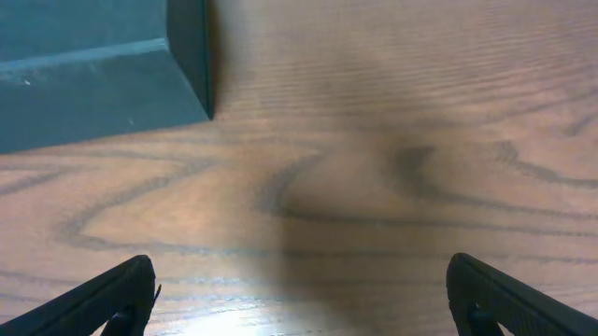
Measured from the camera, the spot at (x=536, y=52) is 24 centimeters away.
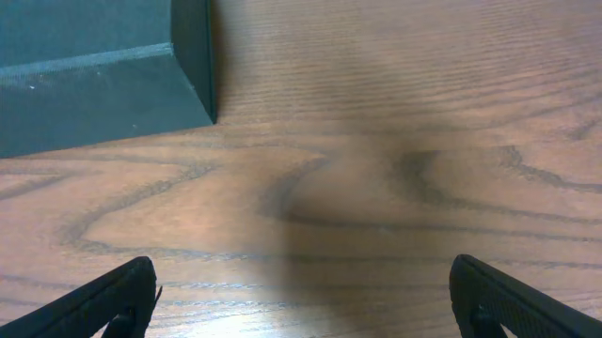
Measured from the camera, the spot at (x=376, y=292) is 19 centimeters away.
